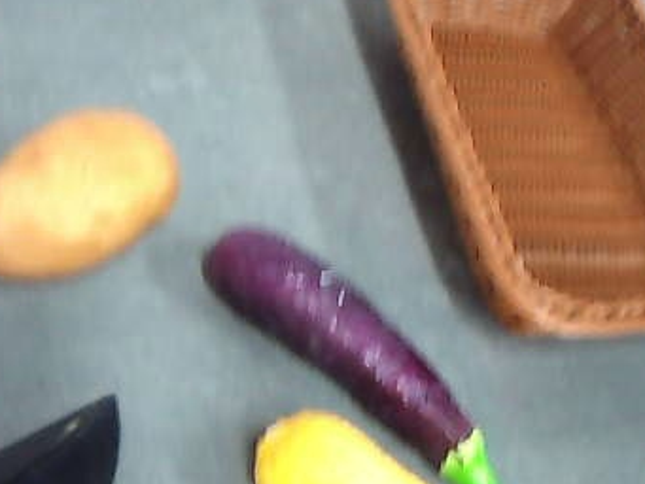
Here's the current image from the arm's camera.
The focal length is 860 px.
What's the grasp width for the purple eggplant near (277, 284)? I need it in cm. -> 3.4 centimeters.
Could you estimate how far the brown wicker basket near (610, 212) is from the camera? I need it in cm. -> 53.8 centimeters.
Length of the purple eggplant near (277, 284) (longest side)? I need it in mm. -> 153 millimeters.
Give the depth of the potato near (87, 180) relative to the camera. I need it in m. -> 0.352 meters.
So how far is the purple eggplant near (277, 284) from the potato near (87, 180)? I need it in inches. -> 3.5 inches.
